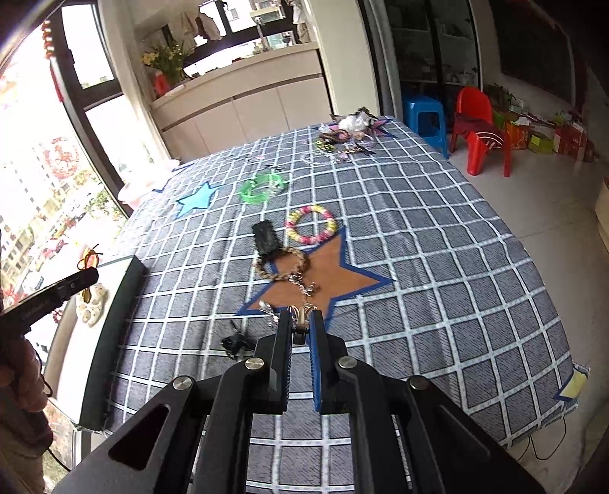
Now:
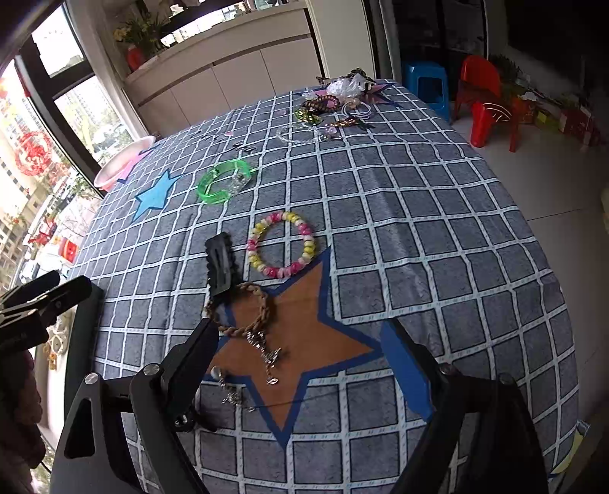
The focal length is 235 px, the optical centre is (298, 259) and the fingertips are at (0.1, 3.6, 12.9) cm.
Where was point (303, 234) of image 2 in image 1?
[327, 218]
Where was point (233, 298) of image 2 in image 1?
[276, 258]
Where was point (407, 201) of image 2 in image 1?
[398, 198]
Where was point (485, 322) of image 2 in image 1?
[459, 265]
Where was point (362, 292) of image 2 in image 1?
[369, 249]
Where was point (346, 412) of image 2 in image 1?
[365, 324]
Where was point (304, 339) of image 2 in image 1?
[331, 278]
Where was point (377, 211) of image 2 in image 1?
[377, 204]
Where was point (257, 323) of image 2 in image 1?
[297, 269]
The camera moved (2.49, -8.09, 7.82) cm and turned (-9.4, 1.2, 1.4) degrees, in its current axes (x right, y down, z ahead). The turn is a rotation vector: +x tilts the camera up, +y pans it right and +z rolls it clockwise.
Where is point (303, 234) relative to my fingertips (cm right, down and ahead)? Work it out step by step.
In image 1: (327, 218)
Lens distortion: small
Corrected for the turn = (327, 218) rotated by (9.4, -1.2, -1.4) degrees = (322, 176)
Shift in y = 176 - 234 = -58 px
Pixels from centre = 176 - 259 = -83 px
Depth = (focal length * move down - pixels from centre * move ahead) / shift = (235 * (-8.09) - (-83) * 7.82) / (-58) = (-1901.15 - (-649.06)) / (-58) = -1252.09 / (-58) = 21.6 cm
Right of the camera = (x - centre x) * depth / focal length = (303 - 298) * 21.6 / 235 = 0.5 cm
Down from the camera = (y - centre y) * depth / focal length = (234 - 259) * 21.6 / 235 = -2.3 cm
From the fingertips = (right, down, depth) - fingertips = (0.5, -2.3, 21.6) - (0.1, 3.6, 12.9) = (0.4, -5.9, 8.7) cm
Between the fingers? no
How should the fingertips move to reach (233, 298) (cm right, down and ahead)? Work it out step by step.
In image 1: (276, 258)
Lens distortion: small
Corrected for the turn = (276, 258) rotated by (9.4, -1.2, -1.4) degrees = (270, 220)
Shift in y = 220 - 298 = -78 px
Pixels from centre = 220 - 259 = -39 px
Depth = (focal length * move down - pixels from centre * move ahead) / shift = (235 * (-8.09) - (-39) * 7.82) / (-78) = (-1901.15 - (-304.98)) / (-78) = -1596.17 / (-78) = 20.5 cm
Right of the camera: about -5.8 cm
Down from the camera: about 3.6 cm
From the fingertips = (right, down, depth) - fingertips = (-5.8, 3.6, 20.5) - (0.1, 3.6, 12.9) = (-5.9, 0.0, 7.6) cm
Between the fingers? no
